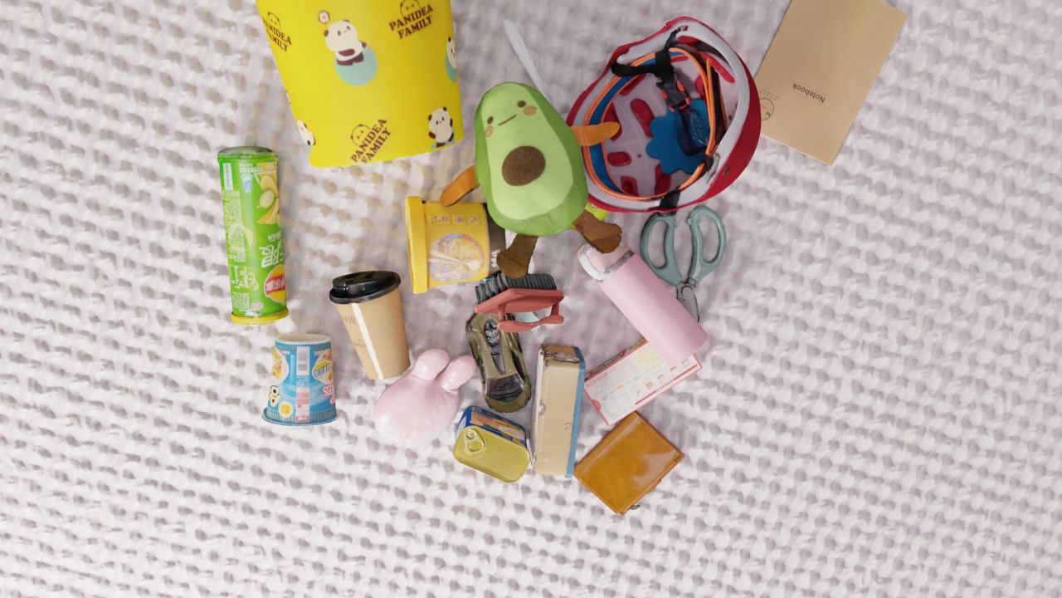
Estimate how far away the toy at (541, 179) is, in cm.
89.0
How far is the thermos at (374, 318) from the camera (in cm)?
99.5
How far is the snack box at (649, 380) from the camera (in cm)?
105.8
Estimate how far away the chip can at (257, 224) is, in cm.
96.5
